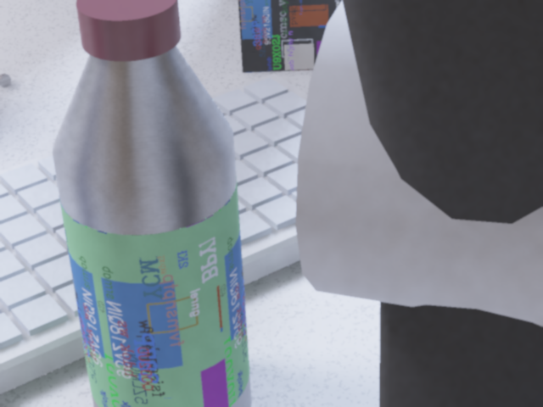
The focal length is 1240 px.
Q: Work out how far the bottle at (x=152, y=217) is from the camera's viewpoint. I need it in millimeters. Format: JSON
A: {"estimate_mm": 373}
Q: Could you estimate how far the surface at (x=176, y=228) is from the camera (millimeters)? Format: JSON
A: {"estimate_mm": 377}
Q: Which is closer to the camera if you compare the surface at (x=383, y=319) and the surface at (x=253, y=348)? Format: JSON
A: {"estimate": "surface at (x=383, y=319)"}
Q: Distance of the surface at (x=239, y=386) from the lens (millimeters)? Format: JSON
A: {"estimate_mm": 430}
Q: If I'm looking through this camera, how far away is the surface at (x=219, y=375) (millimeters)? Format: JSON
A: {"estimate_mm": 417}
